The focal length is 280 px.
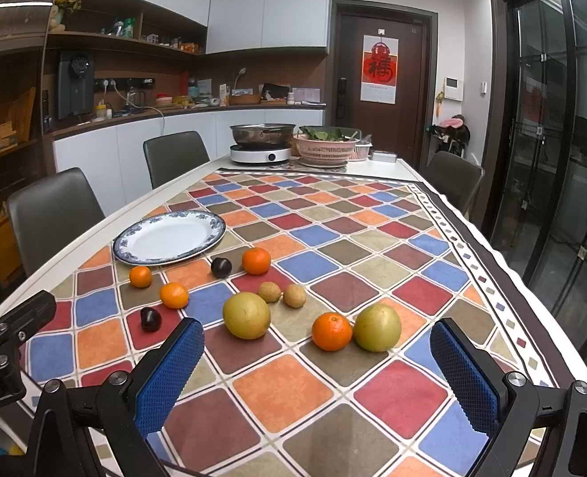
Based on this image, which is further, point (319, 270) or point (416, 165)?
point (416, 165)

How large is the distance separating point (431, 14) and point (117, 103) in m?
2.618

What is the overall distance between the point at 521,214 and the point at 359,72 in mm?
1836

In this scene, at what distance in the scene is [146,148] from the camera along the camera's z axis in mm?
947

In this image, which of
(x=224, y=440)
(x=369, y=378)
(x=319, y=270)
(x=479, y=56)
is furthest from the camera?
(x=479, y=56)

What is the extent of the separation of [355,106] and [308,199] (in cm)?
206.0

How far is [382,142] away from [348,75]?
0.722 m

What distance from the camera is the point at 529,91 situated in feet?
3.615

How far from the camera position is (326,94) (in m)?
2.126

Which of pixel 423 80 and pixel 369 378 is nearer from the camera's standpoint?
pixel 369 378

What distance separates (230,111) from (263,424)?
2.268m

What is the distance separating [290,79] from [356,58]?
2.160ft

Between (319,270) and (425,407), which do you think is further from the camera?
(319,270)

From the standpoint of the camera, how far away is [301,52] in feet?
6.245

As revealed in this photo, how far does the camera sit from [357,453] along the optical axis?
0.521 feet

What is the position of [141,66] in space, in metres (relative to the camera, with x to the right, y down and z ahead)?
(-1.136, -1.227, 1.486)

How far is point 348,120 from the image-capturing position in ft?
7.804

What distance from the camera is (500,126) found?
4.662 feet

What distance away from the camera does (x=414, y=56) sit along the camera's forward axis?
197.5 cm

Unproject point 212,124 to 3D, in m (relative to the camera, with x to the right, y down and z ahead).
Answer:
(-0.649, -0.887, 1.976)

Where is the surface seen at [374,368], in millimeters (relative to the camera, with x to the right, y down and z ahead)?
(75, 125, 235)

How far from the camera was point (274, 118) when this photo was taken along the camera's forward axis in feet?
6.688

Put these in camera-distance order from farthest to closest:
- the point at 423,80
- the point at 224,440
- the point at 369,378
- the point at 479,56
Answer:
the point at 423,80 > the point at 479,56 > the point at 369,378 > the point at 224,440
